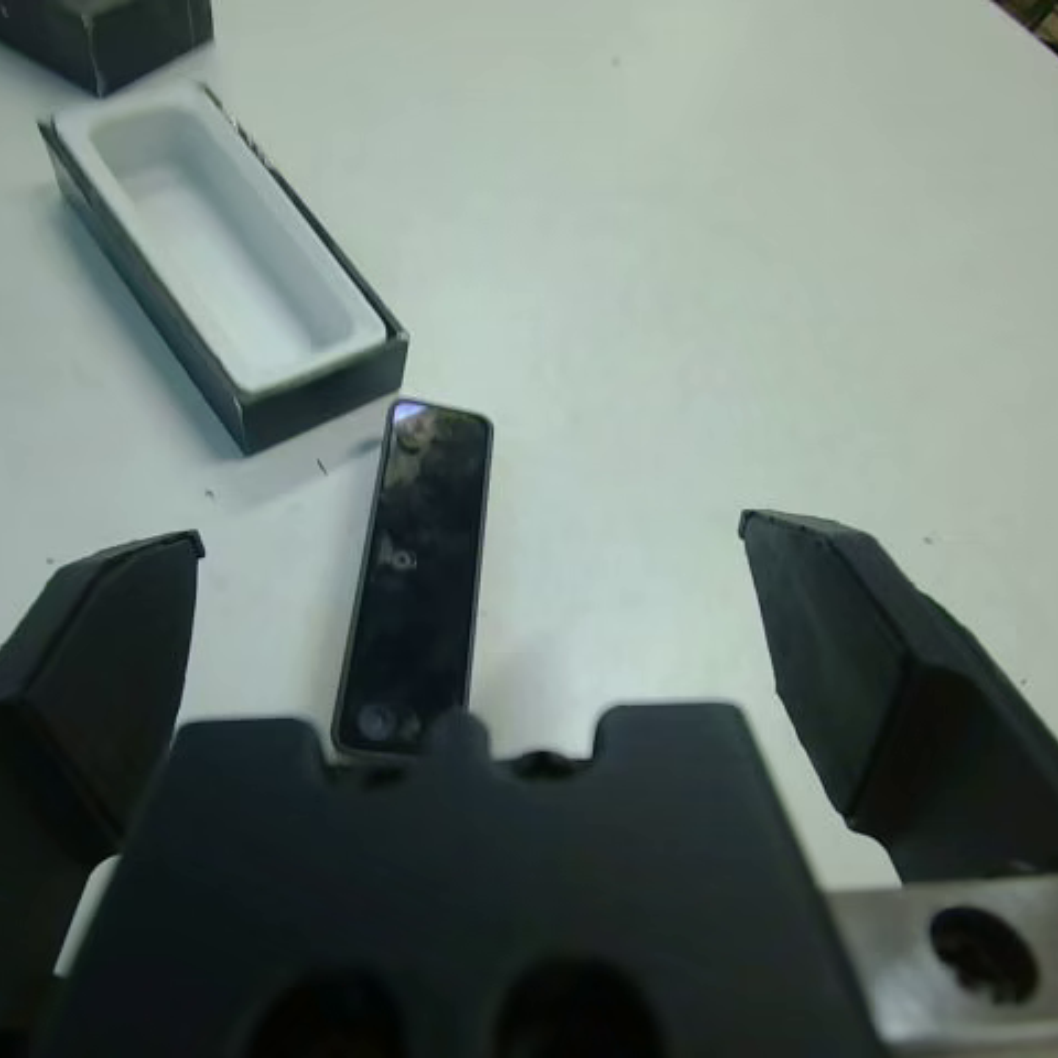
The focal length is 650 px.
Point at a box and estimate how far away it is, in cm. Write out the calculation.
Pixel: (278, 329)
Edges: (122, 99), (338, 413)
Size in the image = √((338 - 122)² + (413 - 99)²) = 381 px
Real size ≈ 10.8 cm
Distance = focal length × real size / size in the image = 650 × 10.8 / 381 = 18.4 cm
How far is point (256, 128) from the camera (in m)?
0.218
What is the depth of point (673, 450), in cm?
20.3
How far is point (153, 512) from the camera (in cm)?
15.7
